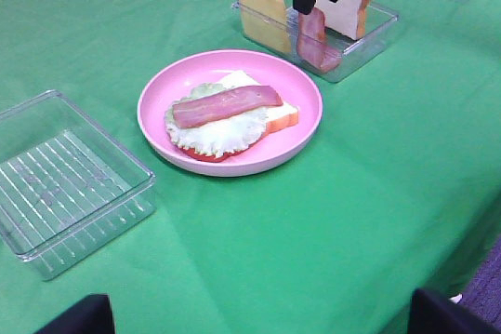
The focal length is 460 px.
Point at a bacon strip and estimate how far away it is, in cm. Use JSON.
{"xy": [229, 102], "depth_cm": 52.0}
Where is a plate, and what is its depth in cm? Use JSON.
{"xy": [193, 70], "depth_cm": 58.3}
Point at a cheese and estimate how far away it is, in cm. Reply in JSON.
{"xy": [270, 33], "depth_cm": 63.1}
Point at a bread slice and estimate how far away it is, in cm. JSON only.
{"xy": [345, 22], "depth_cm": 65.5}
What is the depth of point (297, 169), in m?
0.50
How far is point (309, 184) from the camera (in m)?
0.48
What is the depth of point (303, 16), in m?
0.56
